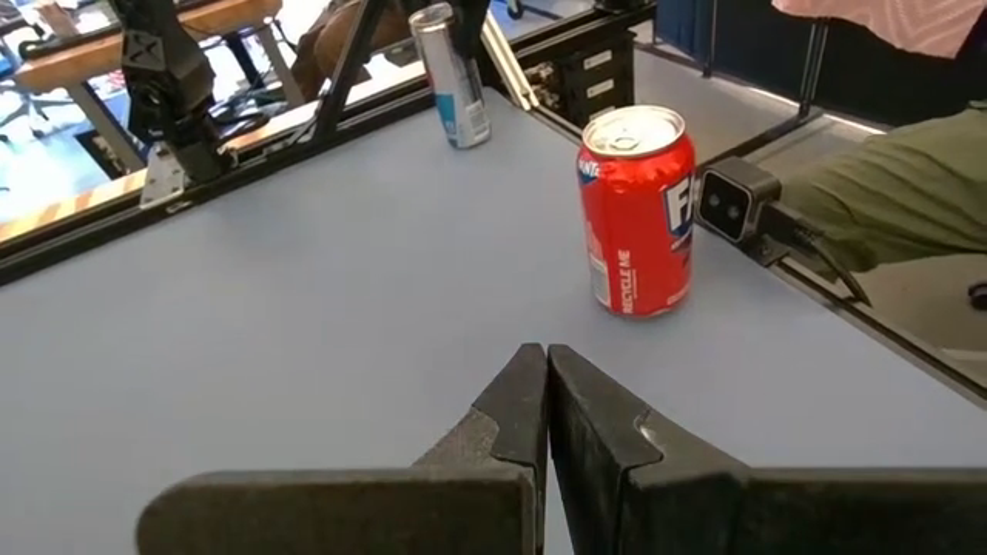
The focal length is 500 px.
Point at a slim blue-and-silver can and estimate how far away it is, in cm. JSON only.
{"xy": [451, 70], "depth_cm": 50.9}
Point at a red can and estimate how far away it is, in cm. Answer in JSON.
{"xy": [636, 162], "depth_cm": 26.4}
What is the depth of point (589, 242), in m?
0.32
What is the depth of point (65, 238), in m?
0.59
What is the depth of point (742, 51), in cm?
226.7
